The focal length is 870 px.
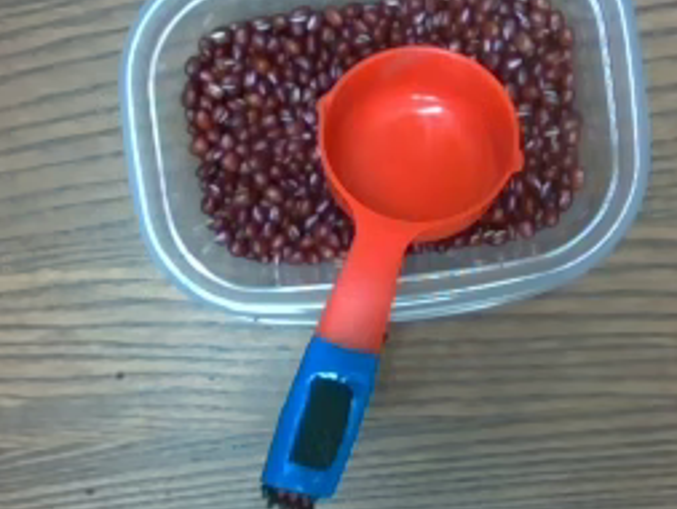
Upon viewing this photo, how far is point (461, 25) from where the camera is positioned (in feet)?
0.978

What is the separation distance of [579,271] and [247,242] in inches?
4.55

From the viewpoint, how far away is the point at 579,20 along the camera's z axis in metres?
0.278

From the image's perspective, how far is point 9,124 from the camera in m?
0.350

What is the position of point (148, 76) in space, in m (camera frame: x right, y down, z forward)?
(-0.061, -0.057, 0.277)

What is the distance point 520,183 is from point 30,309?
202 mm

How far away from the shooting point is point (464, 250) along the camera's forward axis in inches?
11.76

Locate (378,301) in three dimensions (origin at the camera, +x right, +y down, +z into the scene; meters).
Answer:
(0.012, 0.014, 0.265)

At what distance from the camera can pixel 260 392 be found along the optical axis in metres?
0.350

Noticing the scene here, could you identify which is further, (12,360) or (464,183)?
(12,360)

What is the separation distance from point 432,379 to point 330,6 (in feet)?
0.482

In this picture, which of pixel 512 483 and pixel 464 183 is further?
pixel 512 483

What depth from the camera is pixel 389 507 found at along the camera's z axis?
1.145 ft

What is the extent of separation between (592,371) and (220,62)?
0.183 m

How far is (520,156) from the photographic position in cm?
28.0

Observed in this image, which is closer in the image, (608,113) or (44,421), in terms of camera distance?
(608,113)

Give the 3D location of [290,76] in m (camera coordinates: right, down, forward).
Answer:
(-0.017, -0.063, 0.307)

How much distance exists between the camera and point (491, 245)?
300 millimetres

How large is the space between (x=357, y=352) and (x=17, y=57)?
0.195m

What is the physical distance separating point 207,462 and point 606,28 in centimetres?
22.2

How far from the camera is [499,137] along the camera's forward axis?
0.283 metres
